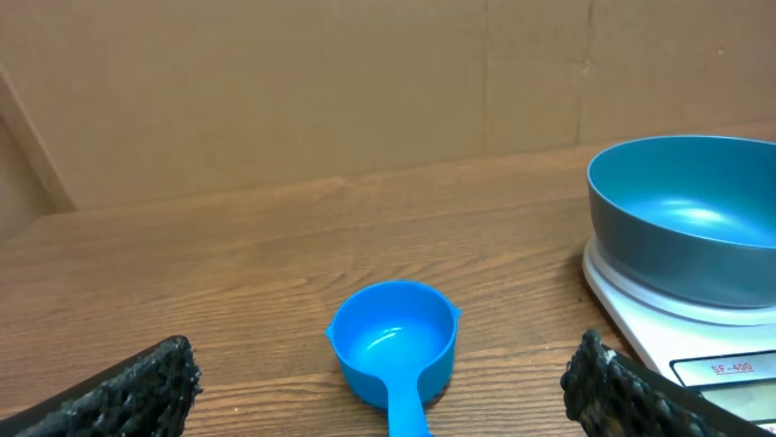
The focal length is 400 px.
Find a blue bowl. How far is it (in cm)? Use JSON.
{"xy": [392, 331], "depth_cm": 31.3}
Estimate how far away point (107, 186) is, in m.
0.612
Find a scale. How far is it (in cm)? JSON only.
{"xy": [705, 344], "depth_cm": 25.5}
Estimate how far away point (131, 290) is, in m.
0.422
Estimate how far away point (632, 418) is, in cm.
7.5
